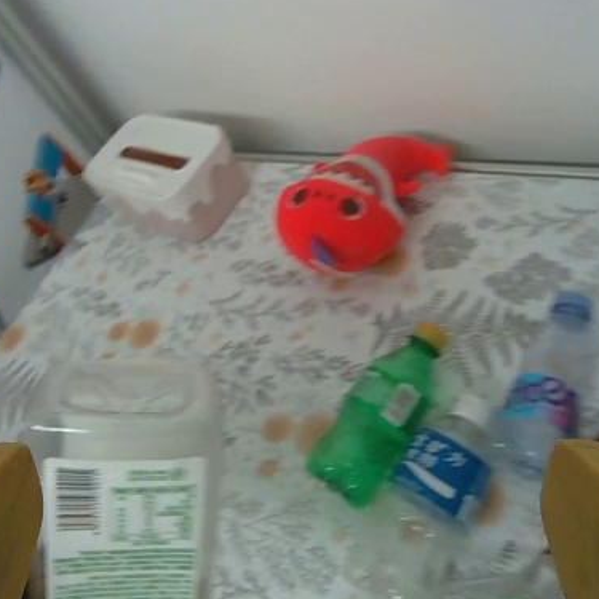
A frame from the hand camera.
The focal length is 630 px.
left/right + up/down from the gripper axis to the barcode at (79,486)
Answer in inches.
3 in left / 4 in down
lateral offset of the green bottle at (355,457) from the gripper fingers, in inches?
2 in right
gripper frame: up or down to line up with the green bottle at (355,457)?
down
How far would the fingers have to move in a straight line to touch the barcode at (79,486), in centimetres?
14 cm
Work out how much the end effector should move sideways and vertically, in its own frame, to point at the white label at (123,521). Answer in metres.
0.06 m left / 0.11 m down
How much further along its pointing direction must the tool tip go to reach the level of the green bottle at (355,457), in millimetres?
293 mm
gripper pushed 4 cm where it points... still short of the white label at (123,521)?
yes
